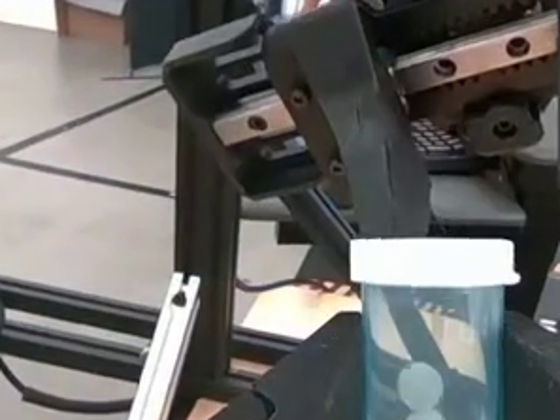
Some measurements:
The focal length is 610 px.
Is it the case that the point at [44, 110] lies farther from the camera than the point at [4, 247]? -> yes
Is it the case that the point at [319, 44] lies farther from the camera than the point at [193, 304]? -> no
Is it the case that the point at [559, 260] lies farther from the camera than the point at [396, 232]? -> yes
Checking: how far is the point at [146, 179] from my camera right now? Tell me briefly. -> Looking through the camera, the point at [146, 179] is about 296.7 cm away.
